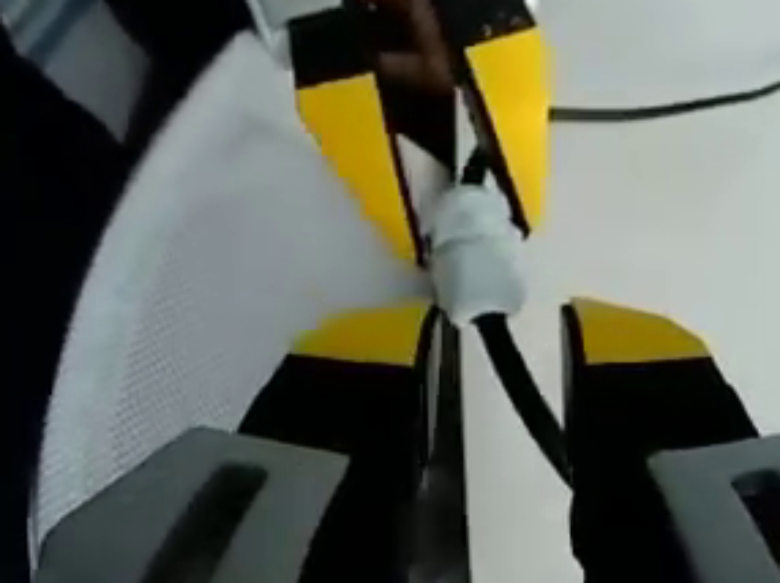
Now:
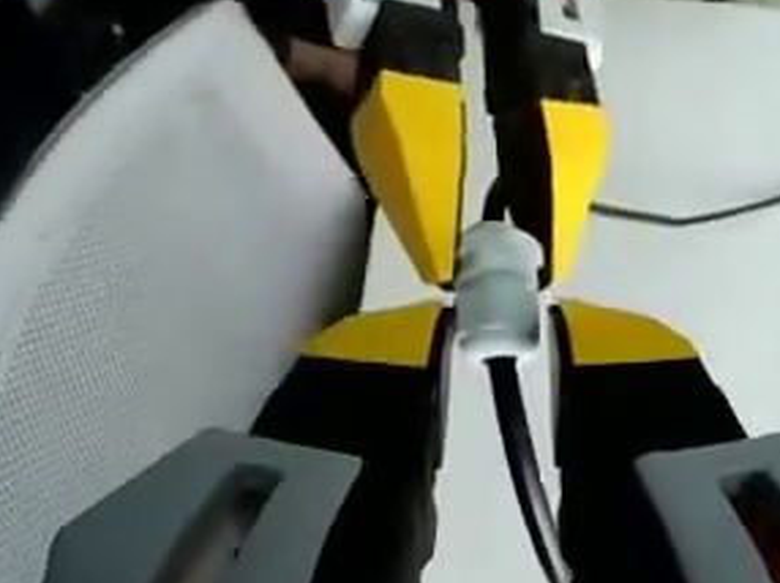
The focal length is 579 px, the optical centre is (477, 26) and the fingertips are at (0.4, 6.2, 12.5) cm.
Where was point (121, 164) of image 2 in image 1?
[182, 214]
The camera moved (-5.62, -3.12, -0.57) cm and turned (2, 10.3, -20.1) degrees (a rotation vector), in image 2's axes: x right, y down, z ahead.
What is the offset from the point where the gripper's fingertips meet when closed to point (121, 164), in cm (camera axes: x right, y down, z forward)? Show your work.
Same point in image 1: (182, 214)
Lens distortion: large, but it mostly cancels out here
Without the rotation = (182, 214) rotated by (-2, -10.3, 20.1) degrees = (-26, 113)
Shift in x = -26 - 121 = -147 px
Pixels from centre = -26 - 477 = -503 px
Depth = (focal length * move right - pixels from centre * move ahead) / shift = (579 * (-5.62) - (-503) * (-0.57)) / (-147) = (-3253.98 - 286.71) / (-147) = -3540.69 / (-147) = 24.1 cm
Right of the camera ≈ -17.6 cm
Down from the camera ≈ 6.8 cm
Offset = (right, down, depth) - fingertips = (-17.6, 6.8, 24.1) - (0.4, 6.2, 12.5) = (-18.0, 0.6, 11.6) cm
Is that point where the fingertips would close? no
